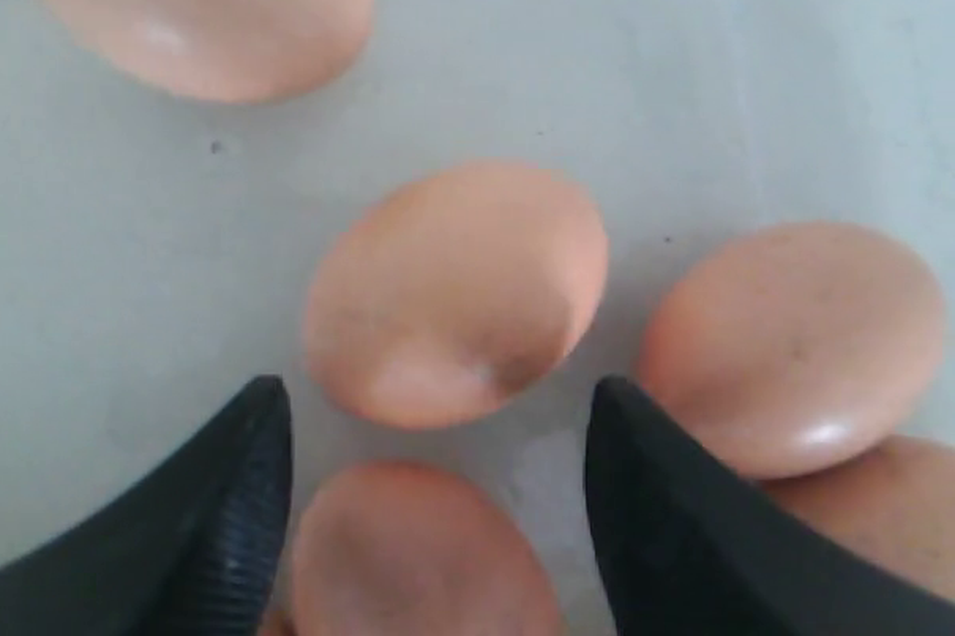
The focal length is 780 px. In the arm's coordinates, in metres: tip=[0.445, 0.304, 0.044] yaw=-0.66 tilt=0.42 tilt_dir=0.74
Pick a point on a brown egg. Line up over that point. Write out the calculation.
Brown egg: pixel (791, 351)
Going straight down, the gripper lands at: (442, 427)
Gap right in the image ~ 0.056 m
Gap up in the image ~ 0.013 m
Image right, in the arm's axes = (cos(yaw), sin(yaw)) = (cos(-0.66), sin(-0.66)) = (0.790, -0.613)
Image up, in the arm's axes = (-sin(yaw), cos(yaw)) = (0.613, 0.790)
Move = gap right * image right + gap up * image up = 0.056 * (0.790, -0.613) + 0.013 * (0.613, 0.790) = (0.052, -0.024) m
Target = tip + move = (0.445, 0.304) + (0.052, -0.024) = (0.497, 0.280) m
Distance to move = sqrt(0.052**2 + (-0.024)**2) = 0.057 m
Lined up to begin with (within 0.02 m)? 0.057 >= 0.02, so no
